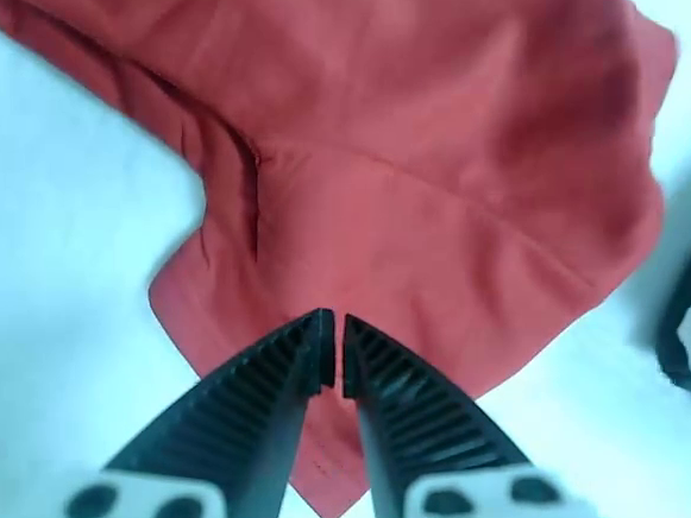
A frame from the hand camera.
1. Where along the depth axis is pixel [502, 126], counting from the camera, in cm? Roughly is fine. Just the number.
21
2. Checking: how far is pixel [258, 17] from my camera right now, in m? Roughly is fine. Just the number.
0.19
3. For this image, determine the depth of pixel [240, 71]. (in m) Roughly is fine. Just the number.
0.19
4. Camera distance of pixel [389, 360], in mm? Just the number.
112
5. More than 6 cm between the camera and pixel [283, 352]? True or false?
True.
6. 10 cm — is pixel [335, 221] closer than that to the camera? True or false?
False.
